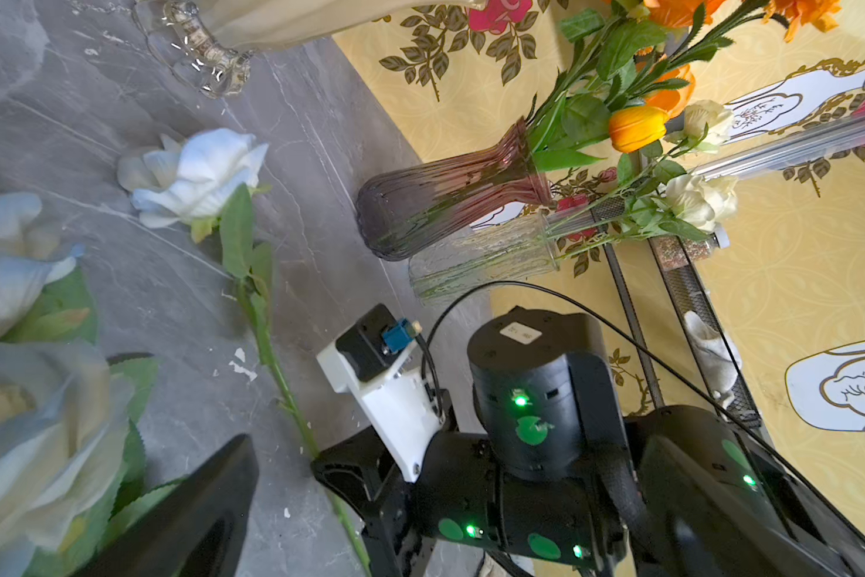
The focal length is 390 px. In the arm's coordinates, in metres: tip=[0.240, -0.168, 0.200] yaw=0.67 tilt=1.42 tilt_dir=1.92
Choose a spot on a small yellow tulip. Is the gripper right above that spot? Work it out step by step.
Small yellow tulip: pixel (637, 124)
Where the gripper would land: (11, 525)
Error right in the picture ≈ 0.140 m
Error up in the picture ≈ 0.256 m
Picture right, in the arm's axes = (cos(yaw), sin(yaw)) = (cos(0.67), sin(0.67)) = (0.784, 0.621)
Picture up, in the arm's axes = (-sin(yaw), cos(yaw)) = (-0.621, 0.784)
Move = error right * picture right + error up * picture up = 0.140 * (0.784, 0.621) + 0.256 * (-0.621, 0.784) = (-0.049, 0.288) m
Target = tip + move = (0.240, -0.168) + (-0.049, 0.288) = (0.191, 0.120) m
Length of the move = sqrt((-0.049)^2 + 0.288^2) = 0.292 m
Lined up (within 0.02 m)? 0.292 >= 0.02, so no
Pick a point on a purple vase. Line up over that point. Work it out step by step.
Purple vase: pixel (418, 203)
Where the gripper would land: (11, 525)
Error right in the picture ≈ 0.168 m
Error up in the picture ≈ 0.303 m
Picture right, in the arm's axes = (cos(yaw), sin(yaw)) = (cos(0.67), sin(0.67)) = (0.784, 0.621)
Picture up, in the arm's axes = (-sin(yaw), cos(yaw)) = (-0.621, 0.784)
Move = error right * picture right + error up * picture up = 0.168 * (0.784, 0.621) + 0.303 * (-0.621, 0.784) = (-0.056, 0.342) m
Target = tip + move = (0.240, -0.168) + (-0.056, 0.342) = (0.184, 0.174) m
Length of the move = sqrt((-0.056)^2 + 0.342^2) = 0.347 m
Lined up already (within 0.02 m)? 0.347 >= 0.02, so no
